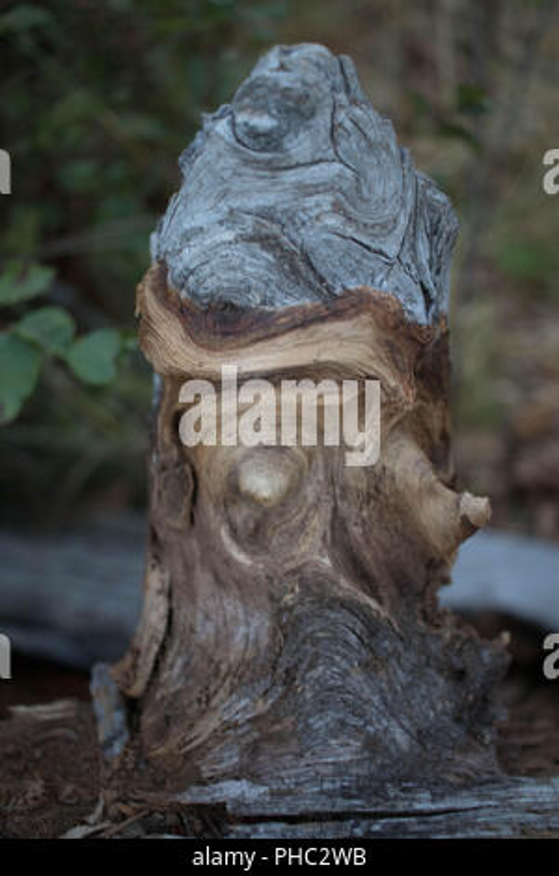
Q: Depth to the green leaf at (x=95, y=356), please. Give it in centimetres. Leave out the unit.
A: 69.4
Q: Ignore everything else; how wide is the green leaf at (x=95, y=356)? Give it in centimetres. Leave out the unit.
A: 2.3
